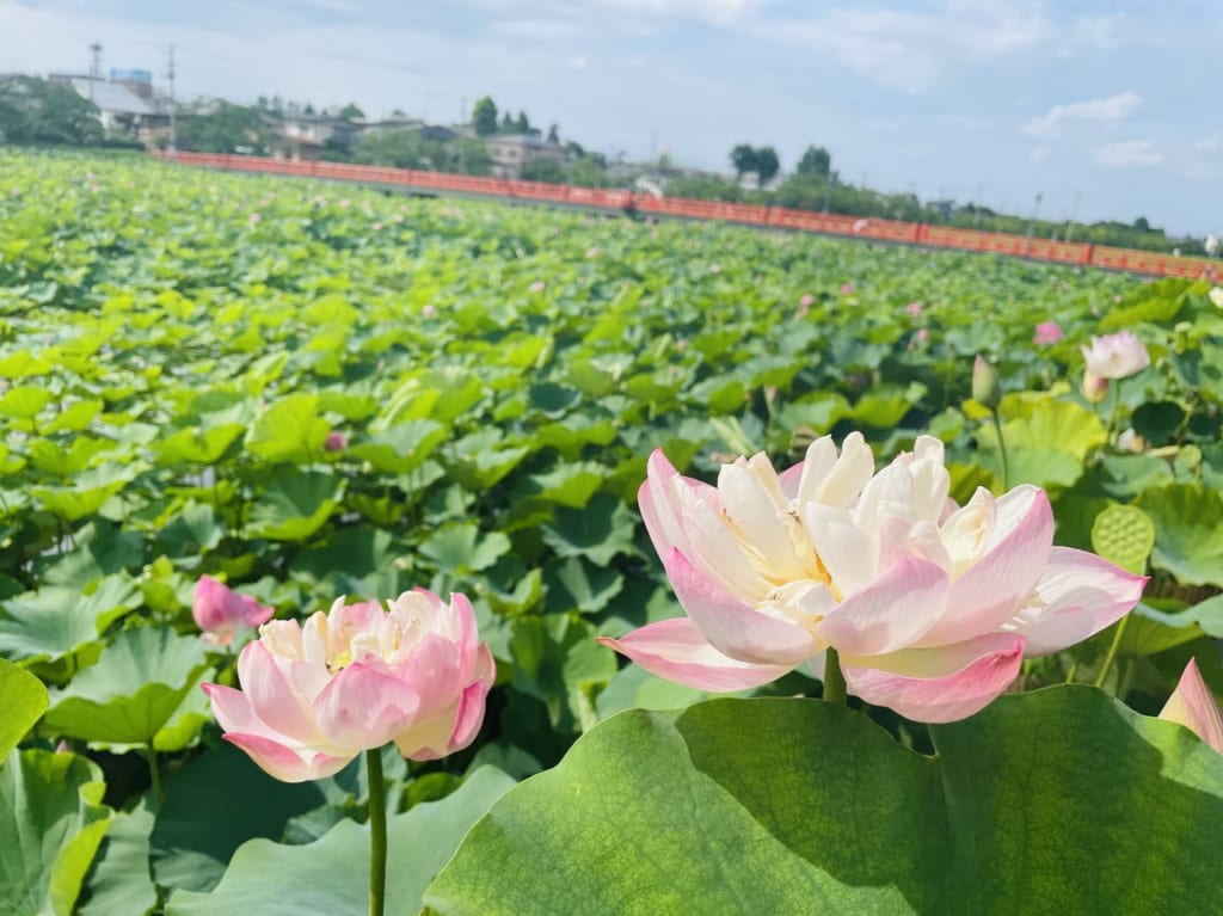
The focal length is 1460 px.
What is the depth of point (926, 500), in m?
0.758
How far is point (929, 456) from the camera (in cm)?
76.9
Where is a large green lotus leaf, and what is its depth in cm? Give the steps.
Location: (211, 832)
Edges: (151, 860), (324, 784)
Size in the image = sqrt((324 - 151)^2 + (860 - 784)^2) = 189 px
True size: about 15.7 cm
Depth = focal length * true size / size in the image = 1460 * 15.7 / 189 = 121.3 cm
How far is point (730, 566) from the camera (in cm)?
75.6
